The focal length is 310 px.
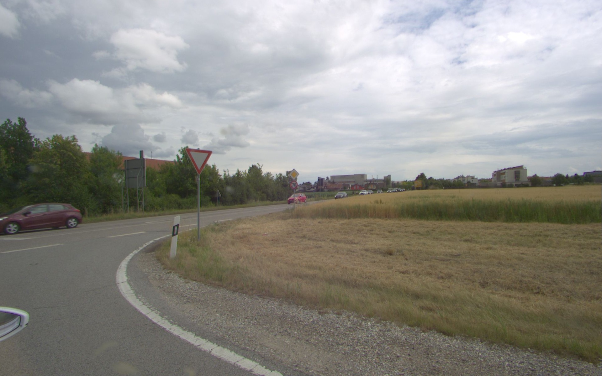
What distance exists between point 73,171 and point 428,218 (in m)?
30.8

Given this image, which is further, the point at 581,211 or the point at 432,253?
the point at 581,211

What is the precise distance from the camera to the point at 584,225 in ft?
41.1

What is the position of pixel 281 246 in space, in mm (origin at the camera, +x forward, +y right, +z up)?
(9038, -599, -1491)

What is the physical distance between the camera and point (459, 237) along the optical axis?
1038 centimetres

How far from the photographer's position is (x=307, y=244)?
9.20 meters

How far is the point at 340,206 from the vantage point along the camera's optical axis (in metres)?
17.6

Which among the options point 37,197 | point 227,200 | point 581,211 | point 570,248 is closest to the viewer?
point 570,248

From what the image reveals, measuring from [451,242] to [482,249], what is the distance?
1336 mm

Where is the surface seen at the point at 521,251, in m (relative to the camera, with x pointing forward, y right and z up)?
(8.16, 5.83, -1.48)

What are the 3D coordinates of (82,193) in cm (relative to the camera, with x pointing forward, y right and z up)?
(2745, -1955, 4)

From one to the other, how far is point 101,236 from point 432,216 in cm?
1487

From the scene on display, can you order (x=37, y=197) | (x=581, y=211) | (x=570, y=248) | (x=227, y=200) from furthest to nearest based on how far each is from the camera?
(x=227, y=200) > (x=37, y=197) > (x=581, y=211) > (x=570, y=248)

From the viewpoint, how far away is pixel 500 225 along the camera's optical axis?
42.2 feet

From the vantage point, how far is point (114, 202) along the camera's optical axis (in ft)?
99.6

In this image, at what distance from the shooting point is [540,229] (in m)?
11.2

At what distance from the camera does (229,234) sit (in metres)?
11.2

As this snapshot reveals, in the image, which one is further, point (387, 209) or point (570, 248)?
point (387, 209)

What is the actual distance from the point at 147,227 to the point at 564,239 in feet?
53.5

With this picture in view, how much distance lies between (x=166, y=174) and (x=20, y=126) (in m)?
14.9

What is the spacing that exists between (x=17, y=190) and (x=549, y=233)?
129 feet

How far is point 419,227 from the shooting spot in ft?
41.7
